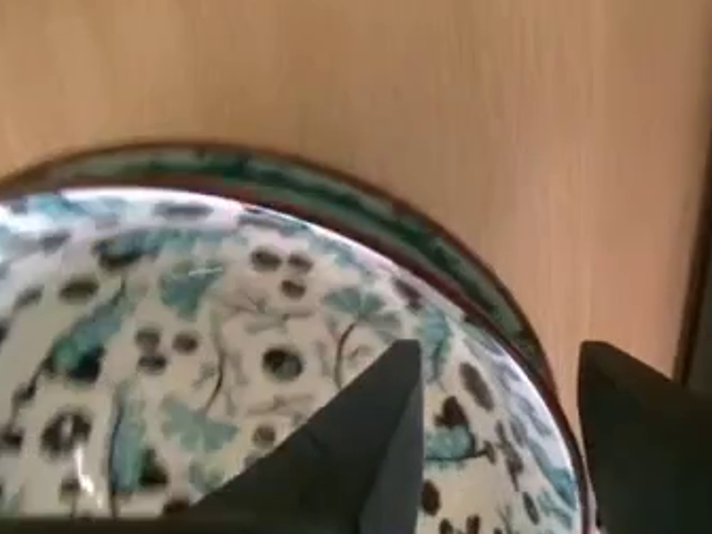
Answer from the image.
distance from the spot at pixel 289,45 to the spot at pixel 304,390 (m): 0.08
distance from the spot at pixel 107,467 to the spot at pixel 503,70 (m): 0.13
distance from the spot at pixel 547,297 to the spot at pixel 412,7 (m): 0.09
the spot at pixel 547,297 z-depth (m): 0.19
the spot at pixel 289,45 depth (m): 0.16
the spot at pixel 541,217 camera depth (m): 0.18
